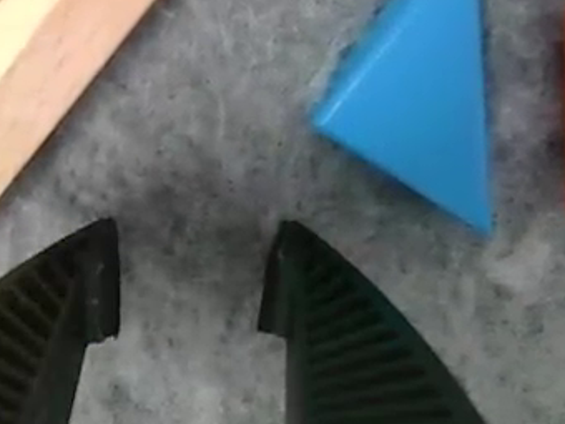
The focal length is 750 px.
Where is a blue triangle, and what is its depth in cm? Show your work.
Pixel: (402, 103)
Opposite edges: (331, 83), (482, 75)
Size in pixels = sqrt((482 - 331)**2 + (83 - 75)**2) = 151 px
Real size ~ 2.1 cm
Distance = focal length * real size / size in pixels = 750 * 2.1 / 151 = 10.4 cm
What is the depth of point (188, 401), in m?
0.132
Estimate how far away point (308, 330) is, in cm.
9.7
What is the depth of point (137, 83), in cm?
11.3
